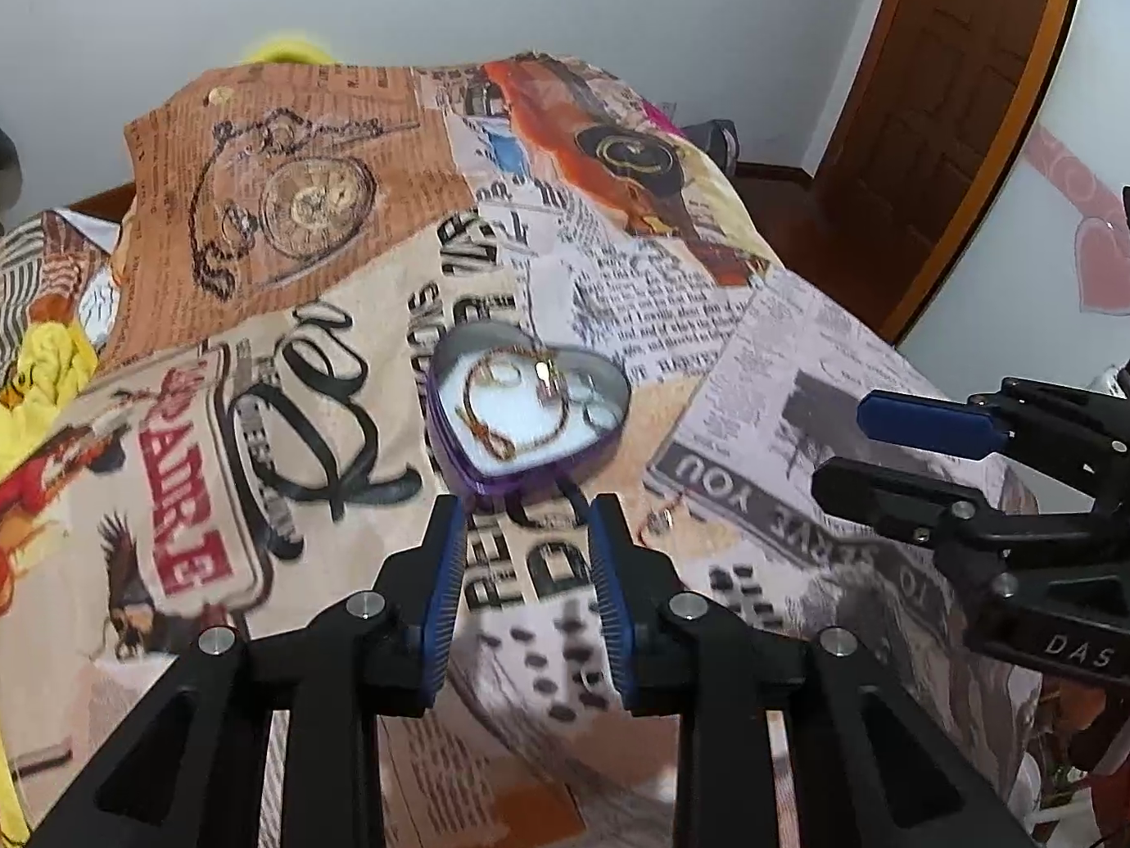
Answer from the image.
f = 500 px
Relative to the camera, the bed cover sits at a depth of 473 mm.
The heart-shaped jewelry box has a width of 96 mm.
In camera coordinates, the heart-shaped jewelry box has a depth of 244 mm.
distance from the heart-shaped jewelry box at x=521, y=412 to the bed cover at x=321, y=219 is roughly 363 mm
